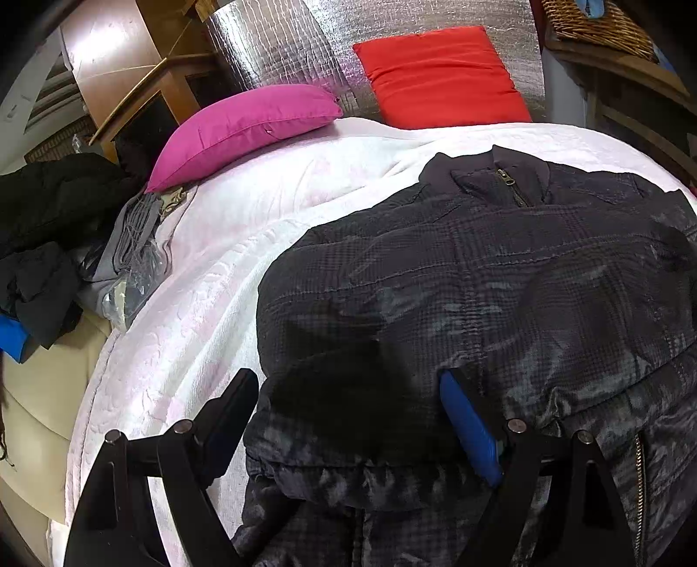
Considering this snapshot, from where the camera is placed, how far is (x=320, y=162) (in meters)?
0.35

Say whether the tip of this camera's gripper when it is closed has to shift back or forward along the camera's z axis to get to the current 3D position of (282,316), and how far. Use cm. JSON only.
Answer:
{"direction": "forward", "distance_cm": 3.0}

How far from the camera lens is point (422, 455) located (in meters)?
0.09

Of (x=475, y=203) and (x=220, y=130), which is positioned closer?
(x=475, y=203)

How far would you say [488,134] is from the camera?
1.142 feet

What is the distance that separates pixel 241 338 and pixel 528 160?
1.183 feet

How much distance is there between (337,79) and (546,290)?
28.67 inches

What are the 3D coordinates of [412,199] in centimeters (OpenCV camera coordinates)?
(7.0, -10.1, 25.9)

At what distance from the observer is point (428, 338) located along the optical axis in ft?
0.40

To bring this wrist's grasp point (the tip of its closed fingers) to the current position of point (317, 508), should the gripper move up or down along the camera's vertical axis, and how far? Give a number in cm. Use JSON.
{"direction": "down", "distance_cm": 6.7}

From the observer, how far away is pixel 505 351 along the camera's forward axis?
10.2 centimetres

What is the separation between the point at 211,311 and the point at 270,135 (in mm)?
278

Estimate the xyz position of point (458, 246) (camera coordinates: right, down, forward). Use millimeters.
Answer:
(68, -31, 150)

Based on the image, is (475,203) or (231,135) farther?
(231,135)

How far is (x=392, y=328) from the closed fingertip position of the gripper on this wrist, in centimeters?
3.1

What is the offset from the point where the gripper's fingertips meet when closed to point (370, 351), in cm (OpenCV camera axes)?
(1.3, -0.8, 0.0)

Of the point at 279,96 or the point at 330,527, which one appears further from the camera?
the point at 279,96

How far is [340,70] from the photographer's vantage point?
0.52 metres

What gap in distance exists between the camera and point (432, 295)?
13.6 centimetres

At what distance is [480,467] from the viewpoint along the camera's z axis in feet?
0.20

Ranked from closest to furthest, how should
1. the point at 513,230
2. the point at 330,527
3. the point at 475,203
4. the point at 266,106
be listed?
the point at 330,527
the point at 513,230
the point at 475,203
the point at 266,106

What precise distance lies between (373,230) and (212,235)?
1.016 ft

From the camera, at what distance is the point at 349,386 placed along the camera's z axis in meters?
0.12

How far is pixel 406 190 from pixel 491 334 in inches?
8.55

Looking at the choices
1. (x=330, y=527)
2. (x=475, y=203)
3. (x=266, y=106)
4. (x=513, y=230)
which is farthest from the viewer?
(x=266, y=106)

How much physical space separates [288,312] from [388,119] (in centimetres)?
46.2

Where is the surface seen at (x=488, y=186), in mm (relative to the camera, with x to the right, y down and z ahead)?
(141, -108, 221)
